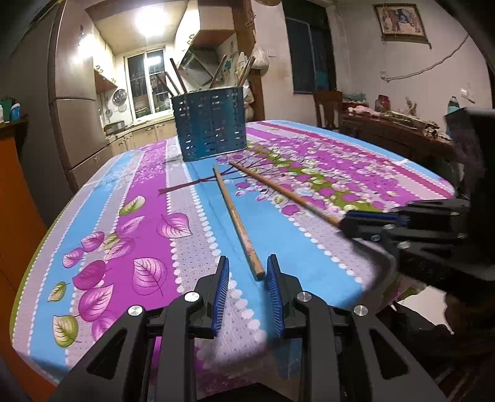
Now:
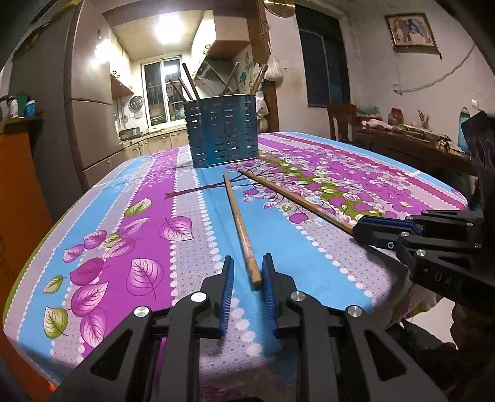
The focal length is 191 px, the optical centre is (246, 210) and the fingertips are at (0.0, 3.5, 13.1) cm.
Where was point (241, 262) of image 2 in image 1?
[241, 256]
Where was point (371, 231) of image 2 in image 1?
[356, 225]
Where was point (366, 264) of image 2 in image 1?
[354, 254]
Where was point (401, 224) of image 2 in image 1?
[385, 216]
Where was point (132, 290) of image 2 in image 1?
[138, 290]
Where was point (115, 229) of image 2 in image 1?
[112, 230]
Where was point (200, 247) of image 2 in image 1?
[199, 242]
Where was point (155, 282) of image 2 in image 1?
[160, 280]
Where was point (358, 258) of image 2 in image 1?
[347, 248]
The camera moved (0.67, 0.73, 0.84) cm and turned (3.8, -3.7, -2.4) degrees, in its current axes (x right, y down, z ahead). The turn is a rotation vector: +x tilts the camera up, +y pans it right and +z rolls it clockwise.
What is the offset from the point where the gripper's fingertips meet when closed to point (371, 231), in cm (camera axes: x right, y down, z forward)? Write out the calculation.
Same point in image 1: (356, 225)
Lens distortion: too large to triangulate
Estimated depth ≈ 12.6 cm
Right of the camera ≈ 9.8 cm
Down from the camera ≈ 1.6 cm
From the fingertips = (right, down, depth) − fingertips = (9.8, 1.6, 12.6) − (0.0, 3.5, 13.1) = (9.8, -1.9, -0.5) cm
Is that point where the fingertips would close? no
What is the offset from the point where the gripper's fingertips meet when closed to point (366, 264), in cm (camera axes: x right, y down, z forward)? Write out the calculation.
Same point in image 1: (354, 254)
Lens distortion: too large to triangulate
Estimated depth ≈ 11.9 cm
Right of the camera ≈ 9.0 cm
Down from the camera ≈ 4.0 cm
From the fingertips = (right, down, depth) − fingertips = (9.0, 4.0, 11.9) − (0.0, 3.5, 13.1) = (9.0, 0.5, -1.2) cm
Is that point where the fingertips would close? no
